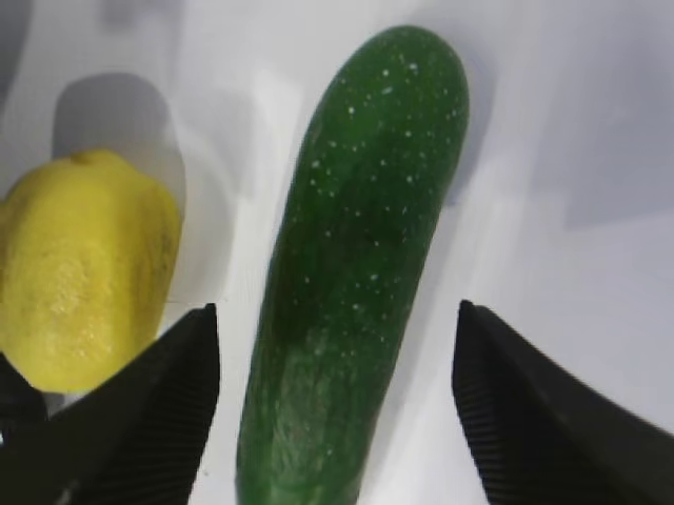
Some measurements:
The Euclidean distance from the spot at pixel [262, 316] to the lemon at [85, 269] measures 48 millimeters.
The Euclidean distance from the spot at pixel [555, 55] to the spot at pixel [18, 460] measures 168 millimeters.
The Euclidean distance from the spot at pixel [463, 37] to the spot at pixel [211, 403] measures 129 millimeters.
